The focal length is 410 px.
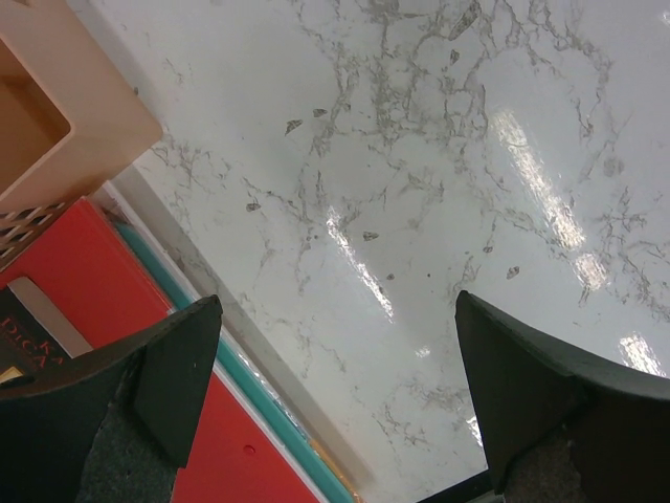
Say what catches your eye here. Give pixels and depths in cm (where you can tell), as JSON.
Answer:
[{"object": "red folder", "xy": [94, 304], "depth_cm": 27.5}, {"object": "peach organiser", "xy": [52, 115]}]

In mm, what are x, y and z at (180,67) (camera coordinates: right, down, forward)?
(-107, -123, 271)

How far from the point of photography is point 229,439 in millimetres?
290

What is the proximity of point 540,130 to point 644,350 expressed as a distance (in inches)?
7.09

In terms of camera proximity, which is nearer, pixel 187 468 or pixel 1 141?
pixel 1 141

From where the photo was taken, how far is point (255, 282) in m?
0.306

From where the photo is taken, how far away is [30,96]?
276mm

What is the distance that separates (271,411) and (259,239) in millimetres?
123

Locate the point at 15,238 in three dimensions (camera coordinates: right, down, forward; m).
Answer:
(-0.222, -0.010, 0.277)

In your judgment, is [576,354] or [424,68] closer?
[576,354]

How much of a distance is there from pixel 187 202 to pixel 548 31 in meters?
0.261

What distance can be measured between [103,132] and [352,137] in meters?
0.147

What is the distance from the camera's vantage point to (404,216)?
28.5 cm

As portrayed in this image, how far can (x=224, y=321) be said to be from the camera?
316 millimetres

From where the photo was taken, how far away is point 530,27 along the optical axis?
0.249 meters

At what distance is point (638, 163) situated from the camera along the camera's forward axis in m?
0.265

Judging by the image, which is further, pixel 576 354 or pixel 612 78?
pixel 612 78

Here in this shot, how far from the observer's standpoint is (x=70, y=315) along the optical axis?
283 mm
